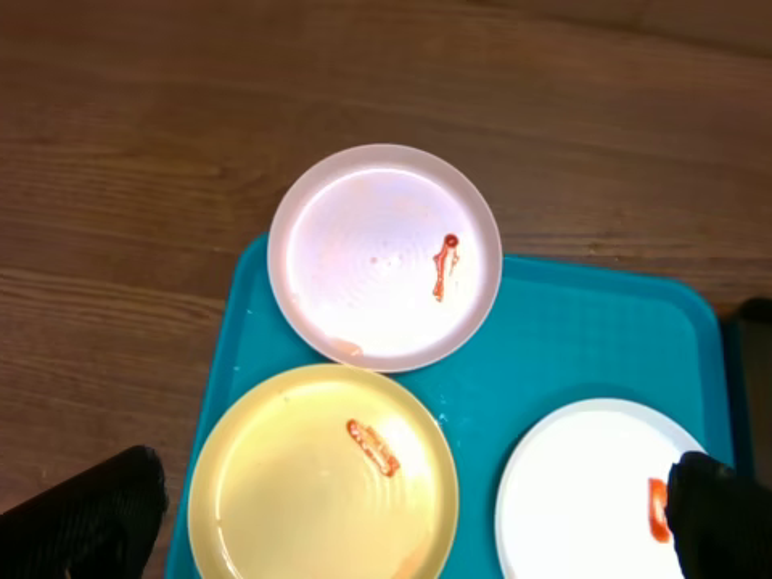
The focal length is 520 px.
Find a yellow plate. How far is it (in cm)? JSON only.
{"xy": [309, 509], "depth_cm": 37.5}
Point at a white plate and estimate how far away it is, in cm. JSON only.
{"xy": [377, 203], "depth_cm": 43.5}
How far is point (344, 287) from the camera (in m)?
0.427
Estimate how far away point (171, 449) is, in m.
0.381
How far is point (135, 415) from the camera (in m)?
0.385
